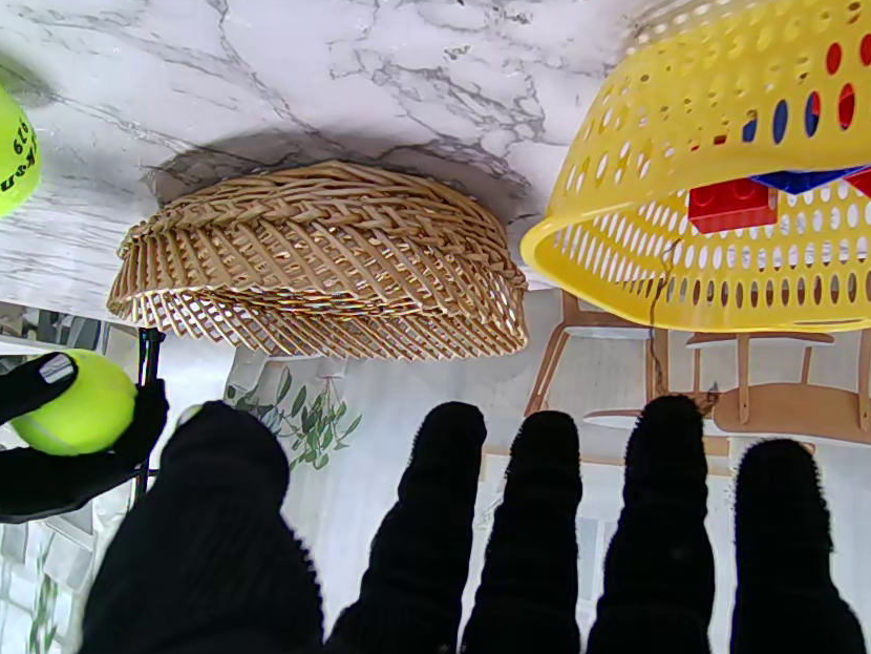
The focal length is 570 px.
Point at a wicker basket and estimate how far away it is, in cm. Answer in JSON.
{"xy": [327, 258], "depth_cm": 26.6}
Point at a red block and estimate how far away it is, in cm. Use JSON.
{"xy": [733, 204], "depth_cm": 23.0}
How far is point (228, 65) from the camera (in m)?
0.22
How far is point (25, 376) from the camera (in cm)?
29.8
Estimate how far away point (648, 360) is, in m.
0.72
